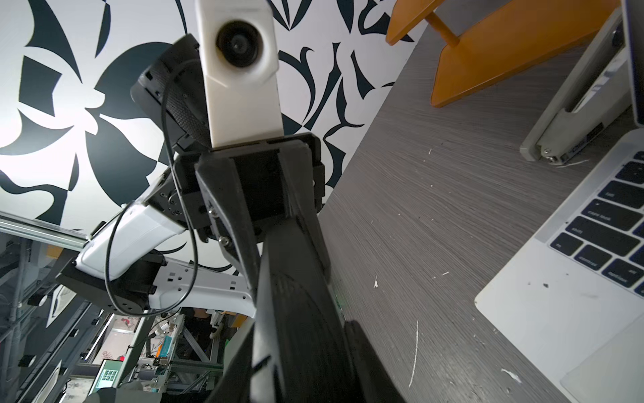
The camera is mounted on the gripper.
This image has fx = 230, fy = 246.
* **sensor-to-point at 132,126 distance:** 544 millimeters.
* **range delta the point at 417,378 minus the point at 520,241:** 44 millimeters.
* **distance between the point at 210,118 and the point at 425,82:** 506 millimeters.
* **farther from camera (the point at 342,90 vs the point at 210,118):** The point at 342,90.
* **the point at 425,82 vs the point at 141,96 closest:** The point at 141,96.
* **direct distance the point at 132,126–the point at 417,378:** 733 millimeters.
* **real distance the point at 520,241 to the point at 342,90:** 523 millimeters.
